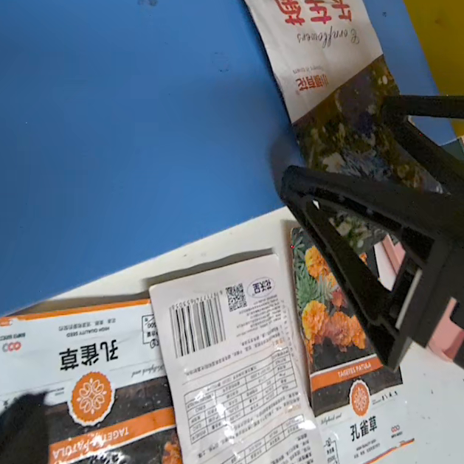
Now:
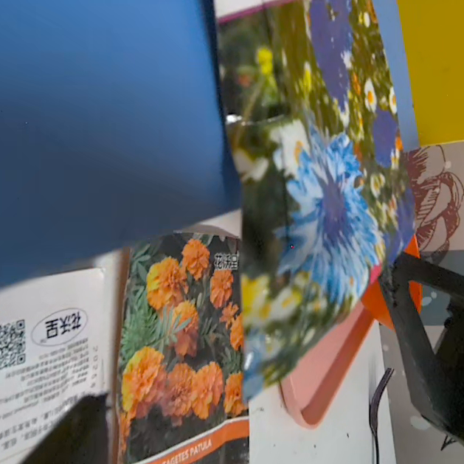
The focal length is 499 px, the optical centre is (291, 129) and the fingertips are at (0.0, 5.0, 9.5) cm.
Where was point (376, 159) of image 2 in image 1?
[400, 157]
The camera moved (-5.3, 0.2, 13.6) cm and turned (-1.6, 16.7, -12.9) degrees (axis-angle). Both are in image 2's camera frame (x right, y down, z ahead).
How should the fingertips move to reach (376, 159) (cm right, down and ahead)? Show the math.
In image 1: (400, 157)
Lens distortion: small
Without the rotation = (400, 157) rotated by (1.6, -16.7, 12.9) degrees = (247, 150)
Shift in x = 247 - 376 = -129 px
Pixels from centre = 247 - 291 = -44 px
Depth = (focal length × move right - pixels from centre × move ahead) / shift = (499 × (-5.3) - (-44) × 13.6) / (-129) = (-2644.7 - (-598.4)) / (-129) = -2046.3 / (-129) = 15.9 cm
Right of the camera = (x - centre x) × depth / focal length = (376 - 291) × 15.9 / 499 = 2.7 cm
Down from the camera = (y - centre y) × depth / focal length = (159 - 129) × 15.9 / 499 = 1.0 cm
Offset = (right, down, depth) - fingertips = (2.7, 1.0, 15.9) - (0.0, 5.0, 9.5) = (2.7, -4.0, 6.4) cm
If I closed now, would that point be between the fingertips? no
